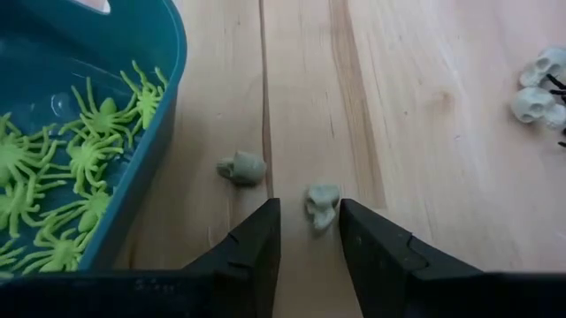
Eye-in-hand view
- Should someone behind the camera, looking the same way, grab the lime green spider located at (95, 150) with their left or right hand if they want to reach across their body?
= right
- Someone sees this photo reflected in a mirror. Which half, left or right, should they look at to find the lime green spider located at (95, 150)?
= right
